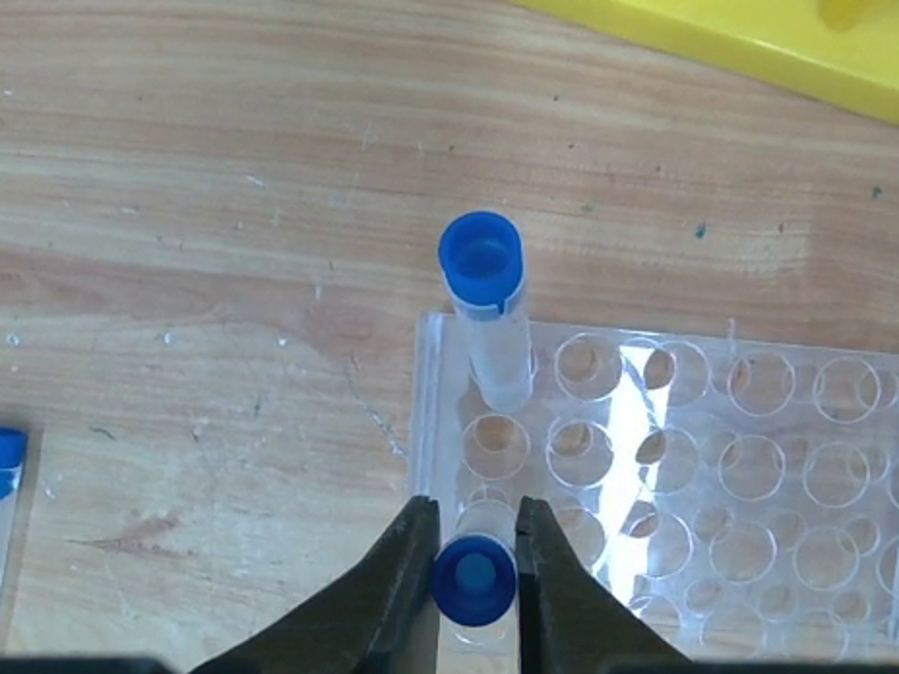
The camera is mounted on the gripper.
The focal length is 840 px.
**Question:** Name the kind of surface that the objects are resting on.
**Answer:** A wood-grain tabletop

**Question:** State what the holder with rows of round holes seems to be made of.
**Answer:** Clear plastic

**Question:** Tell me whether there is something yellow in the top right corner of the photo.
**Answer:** Yes, there is a yellow object in the top right corner.

